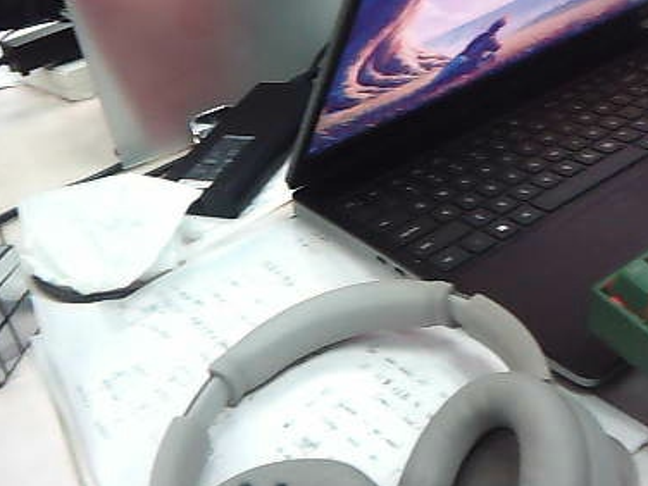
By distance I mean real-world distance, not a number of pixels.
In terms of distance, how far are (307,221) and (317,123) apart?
3.39 inches

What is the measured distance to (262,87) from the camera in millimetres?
656

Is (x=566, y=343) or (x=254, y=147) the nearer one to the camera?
(x=566, y=343)

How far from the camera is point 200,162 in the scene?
0.57m

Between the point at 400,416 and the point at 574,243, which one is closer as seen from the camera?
the point at 400,416

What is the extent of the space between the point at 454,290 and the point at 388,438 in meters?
0.08

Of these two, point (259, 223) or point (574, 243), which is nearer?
point (574, 243)

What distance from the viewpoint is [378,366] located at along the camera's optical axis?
38.4 centimetres

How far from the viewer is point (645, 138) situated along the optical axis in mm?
491

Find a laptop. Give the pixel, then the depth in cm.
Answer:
(548,71), 59.3 cm

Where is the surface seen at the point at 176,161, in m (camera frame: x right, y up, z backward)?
(-0.120, 0.067, -0.636)

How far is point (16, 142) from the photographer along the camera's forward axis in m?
0.75

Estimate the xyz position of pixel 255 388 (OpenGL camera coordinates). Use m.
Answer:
(-0.033, -0.070, -0.385)

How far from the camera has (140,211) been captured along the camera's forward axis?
0.48m

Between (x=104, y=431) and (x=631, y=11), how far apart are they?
47.4 centimetres

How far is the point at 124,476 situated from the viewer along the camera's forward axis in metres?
0.35

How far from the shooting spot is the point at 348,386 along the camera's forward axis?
37.5 cm

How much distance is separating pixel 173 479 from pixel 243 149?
30.1 centimetres
